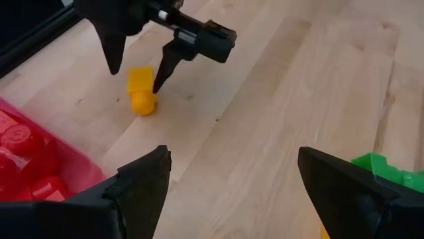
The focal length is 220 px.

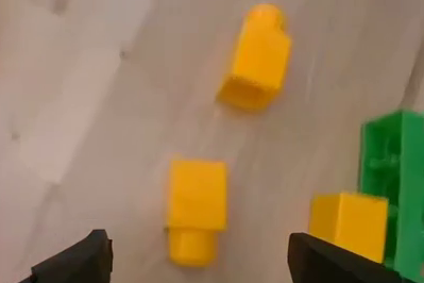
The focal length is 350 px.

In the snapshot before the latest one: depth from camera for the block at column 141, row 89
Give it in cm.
26.8 cm
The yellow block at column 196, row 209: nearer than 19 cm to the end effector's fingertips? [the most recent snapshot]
yes
